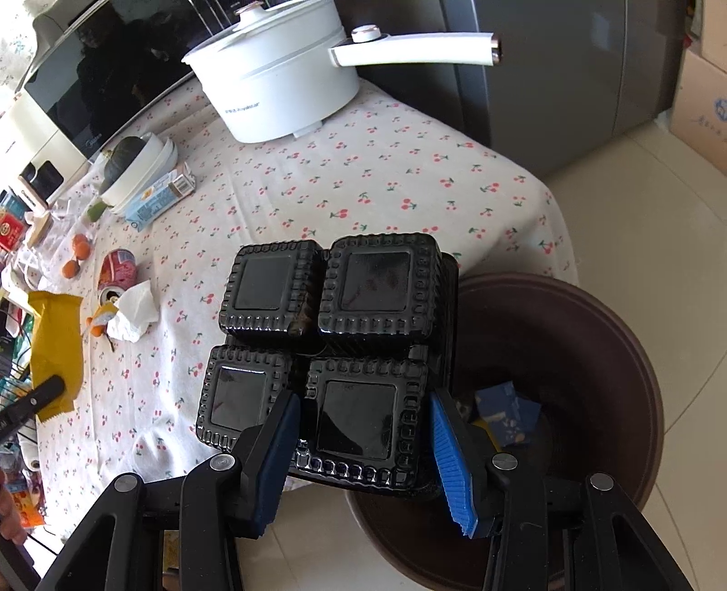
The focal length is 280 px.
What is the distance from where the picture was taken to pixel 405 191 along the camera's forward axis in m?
0.294

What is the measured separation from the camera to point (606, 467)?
0.221m

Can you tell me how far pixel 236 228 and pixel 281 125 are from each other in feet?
0.544

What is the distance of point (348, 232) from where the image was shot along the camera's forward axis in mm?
288

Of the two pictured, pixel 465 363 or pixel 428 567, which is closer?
pixel 428 567

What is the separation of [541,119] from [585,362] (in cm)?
42.5

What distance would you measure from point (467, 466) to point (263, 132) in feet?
1.500

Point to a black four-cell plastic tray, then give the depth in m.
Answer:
(327,345), 0.129 m

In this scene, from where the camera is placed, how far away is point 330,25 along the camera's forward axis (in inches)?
12.15

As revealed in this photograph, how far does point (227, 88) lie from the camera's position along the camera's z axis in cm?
33.0

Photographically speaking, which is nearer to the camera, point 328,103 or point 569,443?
point 569,443

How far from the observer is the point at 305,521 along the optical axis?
459mm

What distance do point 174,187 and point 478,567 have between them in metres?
0.570

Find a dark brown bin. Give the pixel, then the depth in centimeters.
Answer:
[590,387], 26.7 centimeters

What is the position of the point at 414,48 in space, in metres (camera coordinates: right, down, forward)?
(0.057, -0.293, 0.286)

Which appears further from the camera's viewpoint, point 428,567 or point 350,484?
point 428,567

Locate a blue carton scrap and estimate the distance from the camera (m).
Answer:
[508,411], 0.422 m

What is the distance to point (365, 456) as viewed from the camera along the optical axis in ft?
0.338

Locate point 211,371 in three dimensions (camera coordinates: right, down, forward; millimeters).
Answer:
(-68, 29, 135)

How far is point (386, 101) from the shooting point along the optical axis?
1.311 feet
